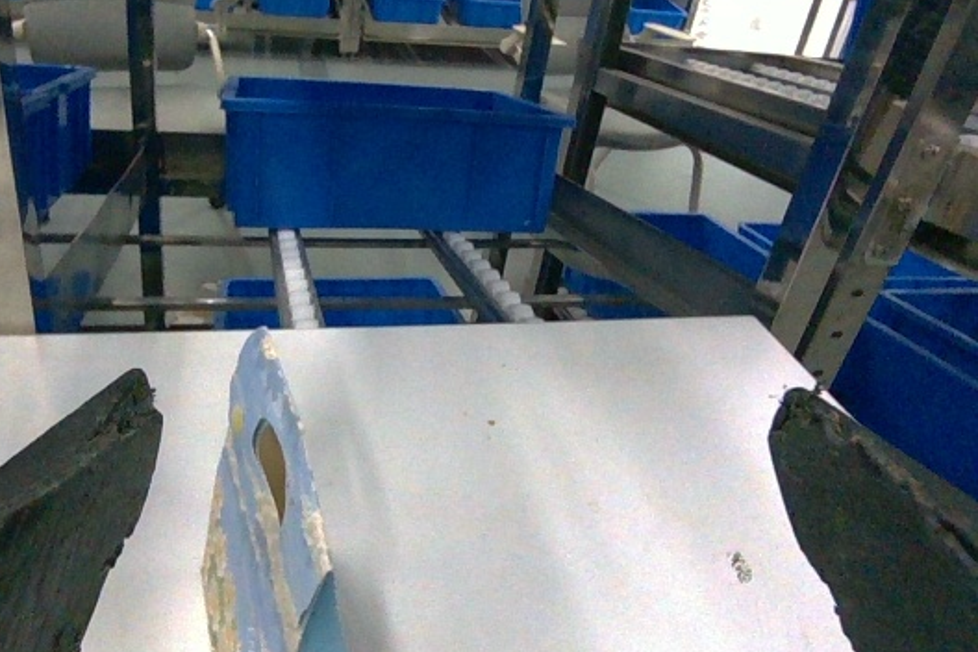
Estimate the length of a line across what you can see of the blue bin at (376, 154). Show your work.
Actual size ≈ 44.9 cm
Edges: (227, 152), (557, 158)
Size in the image = sqrt((557 - 227)^2 + (158 - 152)^2) = 330 px
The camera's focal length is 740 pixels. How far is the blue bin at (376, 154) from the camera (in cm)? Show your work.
Depth = focal length * actual size / size in the image = 740 * 44.9 / 330 = 100.7 cm
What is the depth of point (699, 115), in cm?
98.4
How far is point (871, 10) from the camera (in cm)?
56.9
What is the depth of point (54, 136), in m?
0.960
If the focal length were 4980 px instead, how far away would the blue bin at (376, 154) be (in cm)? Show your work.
Depth = focal length * actual size / size in the image = 4980 * 44.9 / 330 = 677.6 cm
